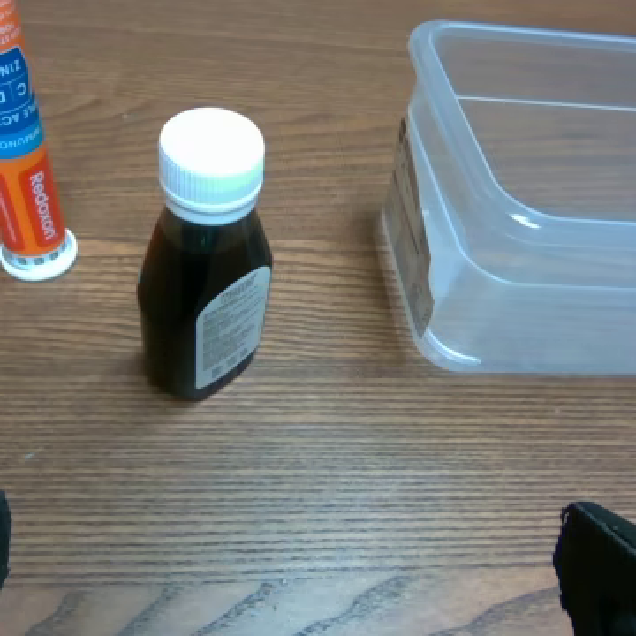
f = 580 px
To bring the orange tube at 15,186 into the middle of the view after focusing on the white cap at 211,143, should I tell the operator to pan right or left?
Left.
Trimming a strip off just one side edge, which side, right or left, would you crop to cut out the orange tube at 15,186 but keep the white cap at 211,143?
Left.
